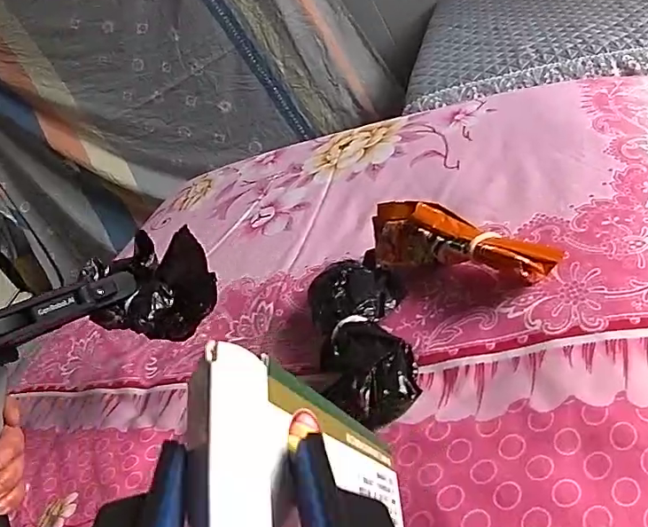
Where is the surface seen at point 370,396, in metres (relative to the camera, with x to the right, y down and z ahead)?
(0.028, 0.077, 0.312)

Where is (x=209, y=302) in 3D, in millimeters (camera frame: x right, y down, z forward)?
(-76, 25, 358)

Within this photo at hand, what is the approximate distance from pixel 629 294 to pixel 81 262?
231.2 cm

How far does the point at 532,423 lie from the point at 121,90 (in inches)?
67.71

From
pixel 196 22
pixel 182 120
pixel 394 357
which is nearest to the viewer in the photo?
pixel 394 357

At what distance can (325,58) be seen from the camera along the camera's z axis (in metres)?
1.478

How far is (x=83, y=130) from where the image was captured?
5.865 feet

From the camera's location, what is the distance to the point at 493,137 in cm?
51.8

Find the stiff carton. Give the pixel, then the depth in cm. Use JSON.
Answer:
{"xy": [240, 500], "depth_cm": 10.1}

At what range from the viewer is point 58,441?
1.469ft

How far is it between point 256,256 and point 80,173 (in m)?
1.644

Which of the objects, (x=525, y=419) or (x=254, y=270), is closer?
(x=525, y=419)

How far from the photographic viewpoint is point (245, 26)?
143.5 cm

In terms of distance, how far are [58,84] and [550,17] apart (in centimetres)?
155.6

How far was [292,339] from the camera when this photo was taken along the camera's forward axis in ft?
1.380

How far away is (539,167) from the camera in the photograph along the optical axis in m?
0.441

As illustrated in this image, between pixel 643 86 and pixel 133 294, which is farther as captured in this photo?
pixel 643 86

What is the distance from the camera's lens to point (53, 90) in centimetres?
170.0
